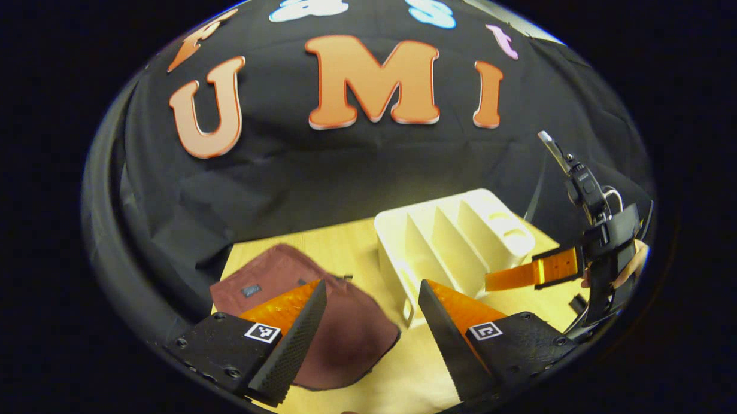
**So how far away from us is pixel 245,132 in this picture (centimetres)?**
38.1 centimetres

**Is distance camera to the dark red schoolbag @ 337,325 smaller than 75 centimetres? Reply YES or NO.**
YES

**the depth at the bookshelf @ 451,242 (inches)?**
17.5 inches

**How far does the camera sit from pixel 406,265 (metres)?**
0.512 metres

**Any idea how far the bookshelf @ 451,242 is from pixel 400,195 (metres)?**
0.295 metres

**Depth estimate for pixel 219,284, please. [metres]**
0.330 metres

